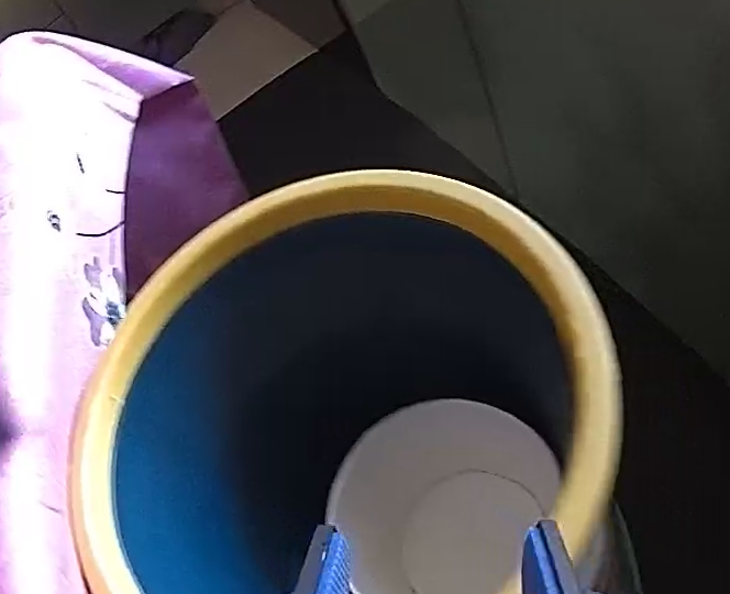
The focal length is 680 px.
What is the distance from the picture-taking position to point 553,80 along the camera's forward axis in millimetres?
704

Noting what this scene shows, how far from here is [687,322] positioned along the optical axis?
786mm

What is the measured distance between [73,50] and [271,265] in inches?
9.22

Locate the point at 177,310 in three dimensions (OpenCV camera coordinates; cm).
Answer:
(-9.1, 0.5, 32.0)

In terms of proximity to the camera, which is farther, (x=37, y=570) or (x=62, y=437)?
(x=62, y=437)

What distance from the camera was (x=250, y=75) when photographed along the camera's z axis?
1.565 metres

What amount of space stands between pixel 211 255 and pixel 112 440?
10.4cm

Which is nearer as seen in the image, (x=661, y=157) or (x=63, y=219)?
(x=63, y=219)

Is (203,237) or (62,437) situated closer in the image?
(62,437)

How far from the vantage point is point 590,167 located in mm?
767

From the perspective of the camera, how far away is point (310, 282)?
350mm

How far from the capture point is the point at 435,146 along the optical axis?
3.874ft

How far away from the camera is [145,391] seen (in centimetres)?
29.8

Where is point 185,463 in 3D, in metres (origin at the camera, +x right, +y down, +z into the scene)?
(-0.087, 0.077, 0.309)

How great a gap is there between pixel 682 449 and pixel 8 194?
0.760m

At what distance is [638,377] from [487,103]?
0.422 meters

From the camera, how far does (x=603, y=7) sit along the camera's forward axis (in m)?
0.531

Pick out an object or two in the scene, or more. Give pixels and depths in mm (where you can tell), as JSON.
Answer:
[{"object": "bin", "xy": [169, 364], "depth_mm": 315}, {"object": "white paper cup", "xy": [444, 507]}]
